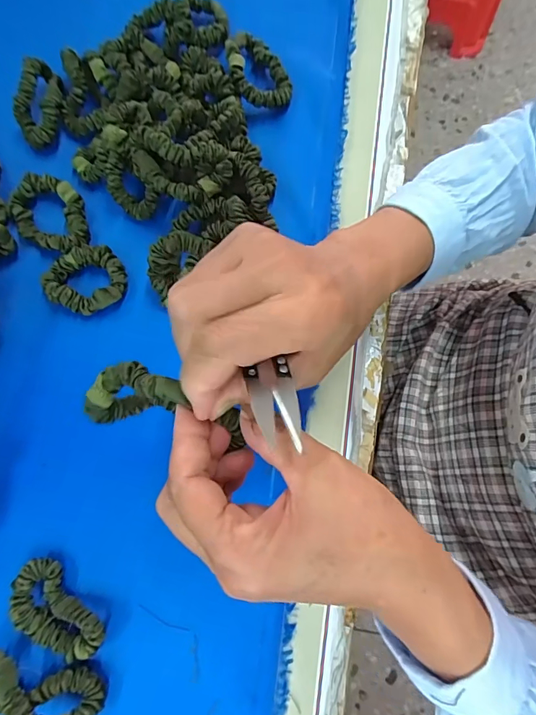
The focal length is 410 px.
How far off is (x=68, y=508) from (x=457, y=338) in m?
0.39

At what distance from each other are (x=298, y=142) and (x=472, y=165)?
0.15 meters

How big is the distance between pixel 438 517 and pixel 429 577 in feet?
0.72

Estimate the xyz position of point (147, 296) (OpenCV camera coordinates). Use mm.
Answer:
(-99, -50, 340)

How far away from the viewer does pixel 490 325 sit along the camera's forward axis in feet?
1.25

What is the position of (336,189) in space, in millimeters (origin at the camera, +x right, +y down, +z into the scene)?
(59, -145, 358)

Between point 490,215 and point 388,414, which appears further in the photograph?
point 388,414

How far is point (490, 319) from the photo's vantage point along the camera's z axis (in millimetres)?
383

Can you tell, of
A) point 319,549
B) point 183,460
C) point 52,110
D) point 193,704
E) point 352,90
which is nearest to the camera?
point 319,549

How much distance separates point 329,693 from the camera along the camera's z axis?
263mm

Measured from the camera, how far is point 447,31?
1.19 m

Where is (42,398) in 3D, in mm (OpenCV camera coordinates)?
(-174, 32, 315)

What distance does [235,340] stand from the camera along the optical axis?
16.2 centimetres

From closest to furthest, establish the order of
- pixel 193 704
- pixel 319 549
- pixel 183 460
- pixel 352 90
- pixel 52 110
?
pixel 319 549
pixel 183 460
pixel 193 704
pixel 52 110
pixel 352 90

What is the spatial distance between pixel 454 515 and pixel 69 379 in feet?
1.16

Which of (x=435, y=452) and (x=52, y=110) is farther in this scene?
(x=435, y=452)

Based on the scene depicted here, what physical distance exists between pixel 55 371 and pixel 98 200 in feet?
0.51

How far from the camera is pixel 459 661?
173 millimetres

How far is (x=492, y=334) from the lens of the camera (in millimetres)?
373

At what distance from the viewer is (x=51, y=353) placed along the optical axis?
0.32 metres

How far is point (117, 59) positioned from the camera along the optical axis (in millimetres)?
349

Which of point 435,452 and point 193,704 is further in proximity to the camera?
point 435,452

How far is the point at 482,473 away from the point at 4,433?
380mm
